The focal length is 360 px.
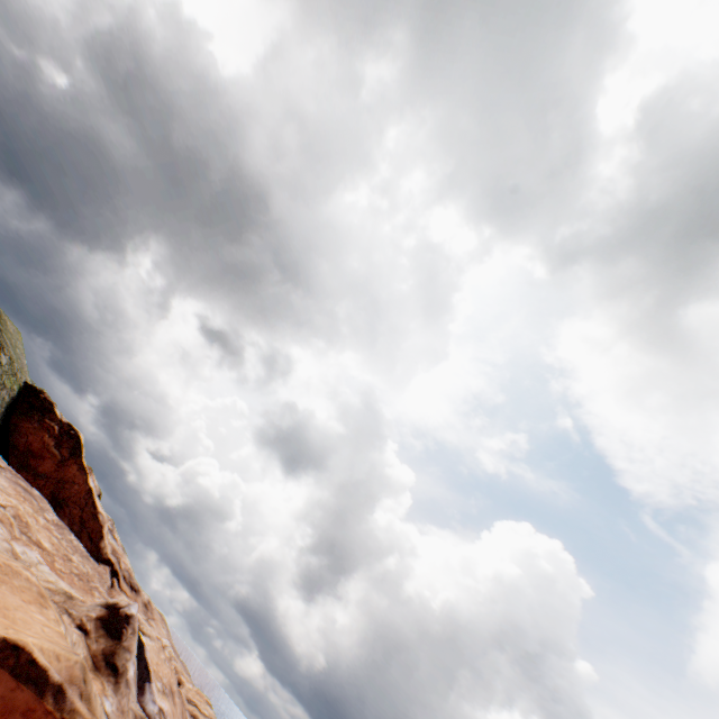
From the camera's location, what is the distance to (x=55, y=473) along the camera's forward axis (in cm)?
4362

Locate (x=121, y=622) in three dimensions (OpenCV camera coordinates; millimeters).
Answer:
(-14850, 16465, 22469)

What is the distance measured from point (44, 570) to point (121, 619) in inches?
254

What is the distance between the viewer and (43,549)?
26.4m

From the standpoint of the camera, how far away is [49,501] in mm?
41781

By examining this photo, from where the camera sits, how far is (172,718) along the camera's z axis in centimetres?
2766

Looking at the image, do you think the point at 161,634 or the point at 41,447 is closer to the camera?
the point at 41,447

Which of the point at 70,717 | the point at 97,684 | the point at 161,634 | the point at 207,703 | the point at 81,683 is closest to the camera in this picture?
the point at 70,717

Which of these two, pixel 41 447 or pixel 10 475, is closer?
pixel 10 475

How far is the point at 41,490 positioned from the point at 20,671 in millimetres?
45211

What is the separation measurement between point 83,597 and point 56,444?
28141 mm

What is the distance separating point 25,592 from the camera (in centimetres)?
1163

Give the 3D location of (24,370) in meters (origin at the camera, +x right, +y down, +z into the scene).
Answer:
(-45.74, 1.46, 49.03)

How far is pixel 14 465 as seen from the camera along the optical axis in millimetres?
41812

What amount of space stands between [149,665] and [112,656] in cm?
980

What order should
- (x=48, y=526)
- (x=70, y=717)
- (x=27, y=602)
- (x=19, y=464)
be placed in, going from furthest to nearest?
1. (x=19, y=464)
2. (x=48, y=526)
3. (x=27, y=602)
4. (x=70, y=717)

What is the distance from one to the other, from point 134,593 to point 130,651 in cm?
3648

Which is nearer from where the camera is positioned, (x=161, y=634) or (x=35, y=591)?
(x=35, y=591)

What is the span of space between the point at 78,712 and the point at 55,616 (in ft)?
15.4

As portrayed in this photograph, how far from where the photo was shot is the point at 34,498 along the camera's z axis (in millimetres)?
31312

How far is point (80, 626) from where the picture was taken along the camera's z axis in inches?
808

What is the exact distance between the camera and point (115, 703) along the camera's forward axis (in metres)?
19.0

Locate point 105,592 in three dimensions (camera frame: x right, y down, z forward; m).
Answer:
(-20.62, 18.89, 29.12)
